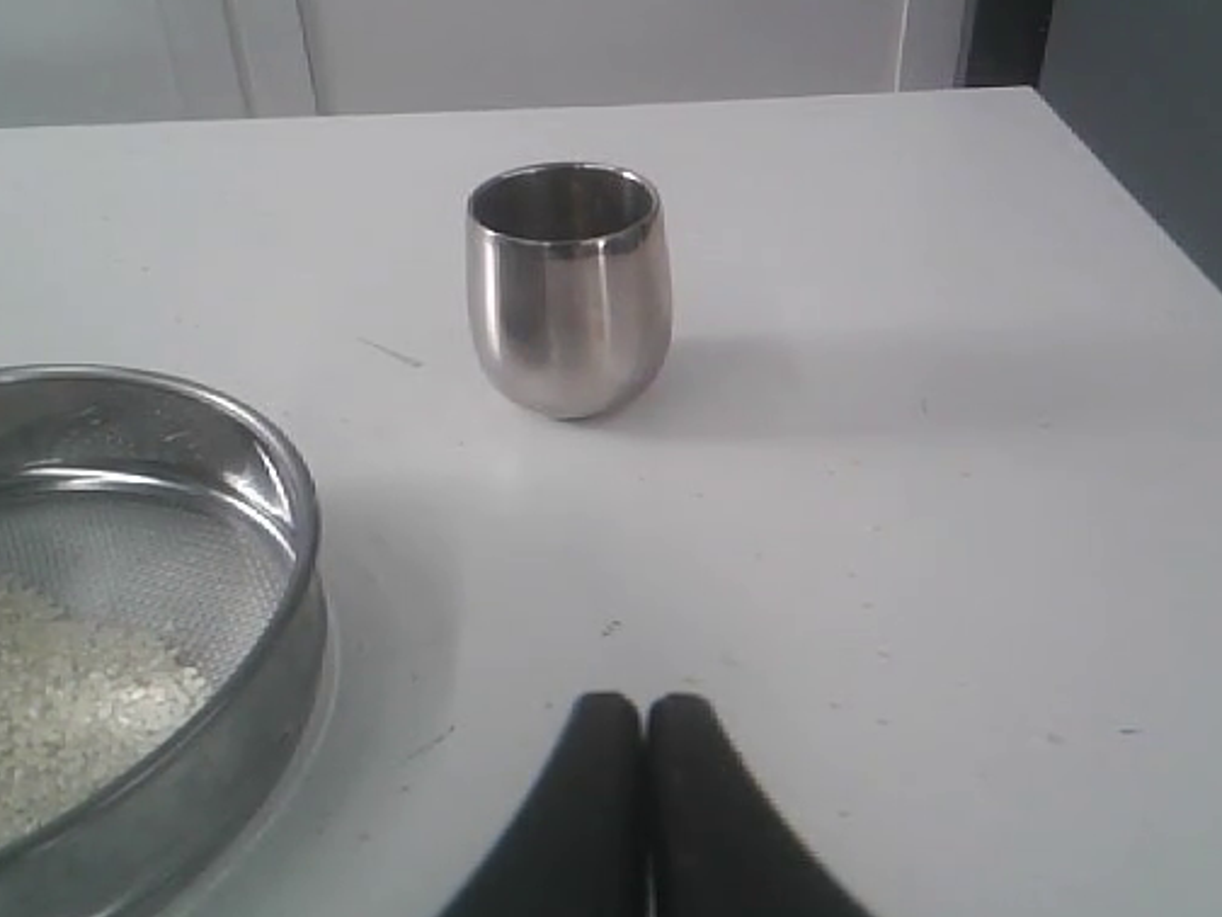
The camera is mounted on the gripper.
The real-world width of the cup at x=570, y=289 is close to 7.1 cm.
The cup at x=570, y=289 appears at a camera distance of 39.7 cm.
